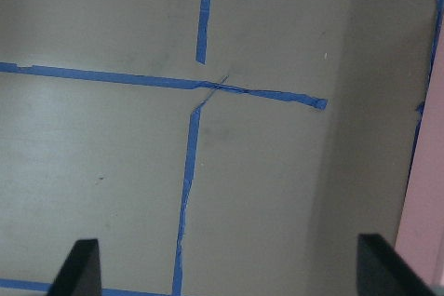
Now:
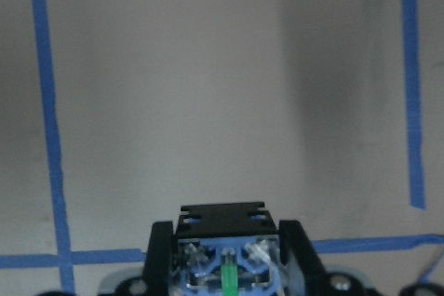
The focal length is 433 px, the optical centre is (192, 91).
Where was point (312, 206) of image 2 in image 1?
[133, 51]
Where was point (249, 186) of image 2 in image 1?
[95, 32]
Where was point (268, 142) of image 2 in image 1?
[110, 4]
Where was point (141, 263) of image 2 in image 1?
[18, 75]
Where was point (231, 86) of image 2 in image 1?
out of view
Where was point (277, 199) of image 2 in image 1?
[112, 43]
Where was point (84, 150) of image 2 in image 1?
out of view
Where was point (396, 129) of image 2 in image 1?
[193, 8]
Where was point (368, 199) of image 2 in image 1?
[169, 52]
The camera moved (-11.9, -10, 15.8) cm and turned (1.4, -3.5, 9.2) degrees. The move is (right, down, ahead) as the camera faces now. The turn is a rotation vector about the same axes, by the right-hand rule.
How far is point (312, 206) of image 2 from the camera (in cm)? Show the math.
Match in image 1: (133, 51)
Lens distortion: small
With the camera's turn undone = (133, 51) rotated by (-1.4, 3.5, -9.2) degrees = (155, 70)
Parallax in x = 155 − 312 = -157 px
Pixels from centre = 155 − 192 = -37 px
Depth = (focal length × move right − pixels from centre × move ahead) ÷ parallax = (433 × (-11.9) − (-37) × 15.8) ÷ (-157) = (-5152.7 − (-584.6)) ÷ (-157) = -4568.1 ÷ (-157) = 29.1 cm
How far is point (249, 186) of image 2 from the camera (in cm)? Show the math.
Match in image 1: (95, 32)
Lens distortion: small
With the camera's turn undone = (95, 32) rotated by (-1.4, 3.5, -9.2) degrees = (115, 57)
Parallax in x = 115 − 249 = -134 px
Pixels from centre = 115 − 192 = -77 px
Depth = (focal length × move right − pixels from centre × move ahead) ÷ parallax = (433 × (-11.9) − (-77) × 15.8) ÷ (-134) = (-5152.7 − (-1216.6)) ÷ (-134) = -3936.1 ÷ (-134) = 29.4 cm
